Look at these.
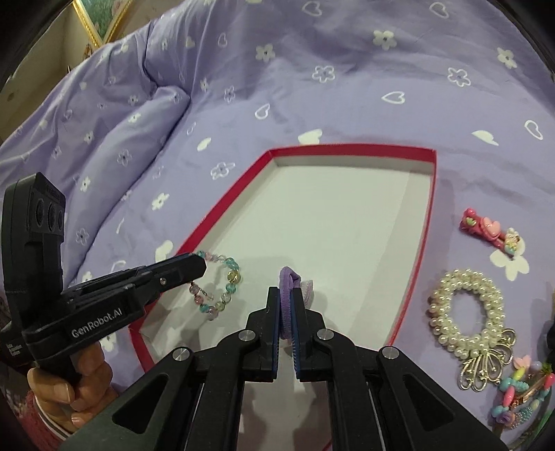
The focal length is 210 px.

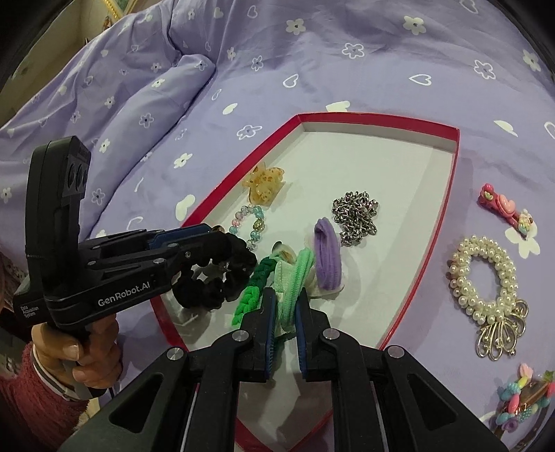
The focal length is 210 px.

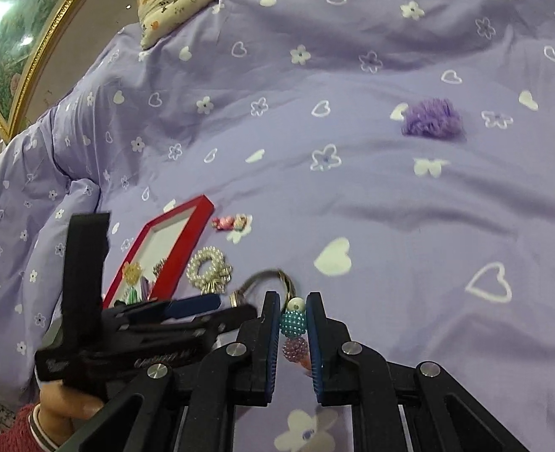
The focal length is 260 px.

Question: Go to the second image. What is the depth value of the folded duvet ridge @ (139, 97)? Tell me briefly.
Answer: Estimated at 42.5 centimetres.

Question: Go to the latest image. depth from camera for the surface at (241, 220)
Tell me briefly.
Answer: Around 33.8 centimetres.

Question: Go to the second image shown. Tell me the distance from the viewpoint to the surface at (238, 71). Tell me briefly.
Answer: Approximately 42.8 centimetres.

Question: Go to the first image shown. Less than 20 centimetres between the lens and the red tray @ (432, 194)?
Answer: yes

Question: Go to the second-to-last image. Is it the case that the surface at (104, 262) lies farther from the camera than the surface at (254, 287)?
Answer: no

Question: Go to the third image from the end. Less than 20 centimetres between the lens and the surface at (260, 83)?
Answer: no

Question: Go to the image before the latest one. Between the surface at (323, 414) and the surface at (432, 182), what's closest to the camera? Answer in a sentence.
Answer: The surface at (323, 414) sits closer.

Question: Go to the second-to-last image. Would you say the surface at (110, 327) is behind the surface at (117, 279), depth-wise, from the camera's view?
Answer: yes

